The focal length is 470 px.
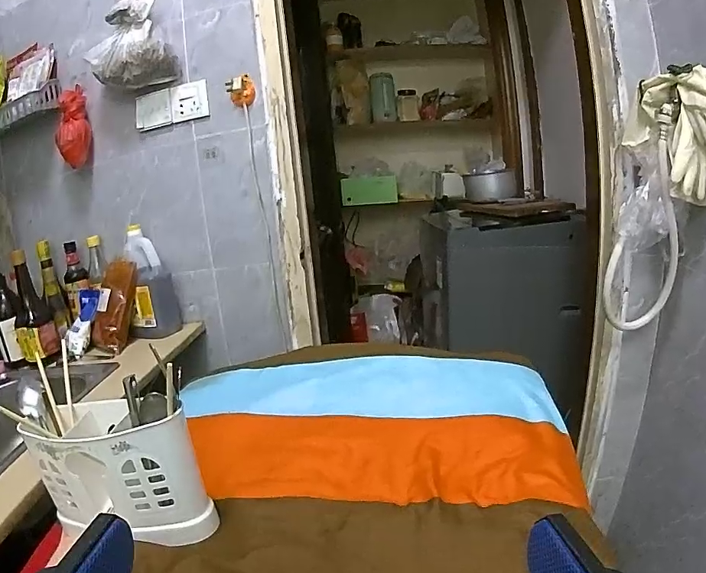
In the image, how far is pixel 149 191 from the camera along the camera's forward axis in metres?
0.989

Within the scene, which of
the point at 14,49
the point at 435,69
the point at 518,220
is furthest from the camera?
the point at 435,69

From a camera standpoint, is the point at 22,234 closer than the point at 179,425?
No

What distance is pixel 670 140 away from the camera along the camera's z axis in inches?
27.73

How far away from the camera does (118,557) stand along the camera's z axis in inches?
3.43

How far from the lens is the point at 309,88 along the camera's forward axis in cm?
172.8

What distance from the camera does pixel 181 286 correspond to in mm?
1039

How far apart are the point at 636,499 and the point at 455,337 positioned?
28.05 inches

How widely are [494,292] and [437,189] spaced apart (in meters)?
0.939

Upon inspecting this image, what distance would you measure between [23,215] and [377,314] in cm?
140.5

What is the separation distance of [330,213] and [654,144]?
51.62 inches

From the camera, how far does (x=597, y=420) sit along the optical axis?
104.1 centimetres

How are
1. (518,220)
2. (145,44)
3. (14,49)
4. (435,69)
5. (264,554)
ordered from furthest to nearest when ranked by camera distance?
(435,69), (518,220), (14,49), (145,44), (264,554)

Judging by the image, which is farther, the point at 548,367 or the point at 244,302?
the point at 548,367

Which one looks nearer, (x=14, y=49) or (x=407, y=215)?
(x=14, y=49)

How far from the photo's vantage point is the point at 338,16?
2.058 metres

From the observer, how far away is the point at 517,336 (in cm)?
139.0

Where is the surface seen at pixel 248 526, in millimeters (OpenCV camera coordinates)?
(-97, 221, 388)

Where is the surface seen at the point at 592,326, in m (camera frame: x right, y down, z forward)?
(0.591, 0.075, 1.055)

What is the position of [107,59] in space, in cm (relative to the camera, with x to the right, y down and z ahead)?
(-49.7, -51.1, 81.9)

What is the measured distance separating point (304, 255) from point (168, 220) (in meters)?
0.319

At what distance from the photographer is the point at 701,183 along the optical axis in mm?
677

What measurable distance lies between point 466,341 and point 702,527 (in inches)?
34.56
